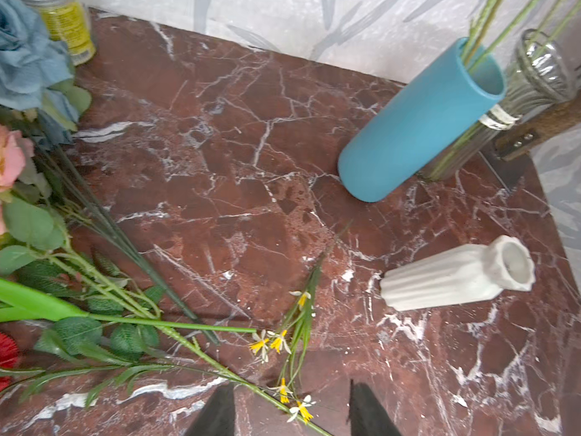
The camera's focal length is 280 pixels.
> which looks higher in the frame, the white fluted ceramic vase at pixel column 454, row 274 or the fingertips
the white fluted ceramic vase at pixel column 454, row 274
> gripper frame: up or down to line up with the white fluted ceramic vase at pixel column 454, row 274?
down
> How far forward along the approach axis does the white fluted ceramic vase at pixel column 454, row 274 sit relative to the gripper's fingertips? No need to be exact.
approx. 197 millimeters
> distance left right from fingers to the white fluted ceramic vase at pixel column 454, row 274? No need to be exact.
right: 177 millimeters
